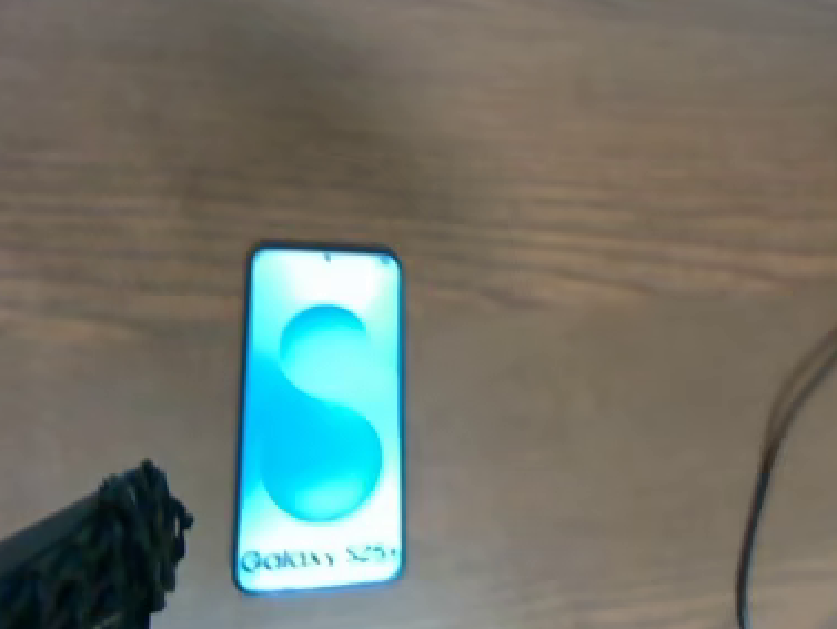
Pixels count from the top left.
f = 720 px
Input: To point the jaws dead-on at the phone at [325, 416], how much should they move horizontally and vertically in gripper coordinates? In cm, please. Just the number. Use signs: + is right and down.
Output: (-8.8, 13.8)
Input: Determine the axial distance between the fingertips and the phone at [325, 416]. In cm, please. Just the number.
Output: 20.2
